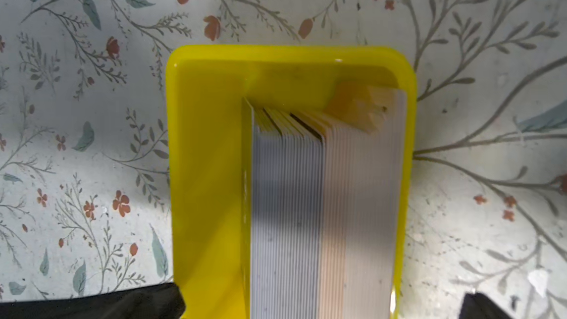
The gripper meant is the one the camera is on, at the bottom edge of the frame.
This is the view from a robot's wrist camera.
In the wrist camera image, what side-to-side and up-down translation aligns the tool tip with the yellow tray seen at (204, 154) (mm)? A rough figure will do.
left: 42 millimetres, up: 13 millimetres
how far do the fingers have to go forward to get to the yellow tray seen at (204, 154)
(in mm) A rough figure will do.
58 millimetres
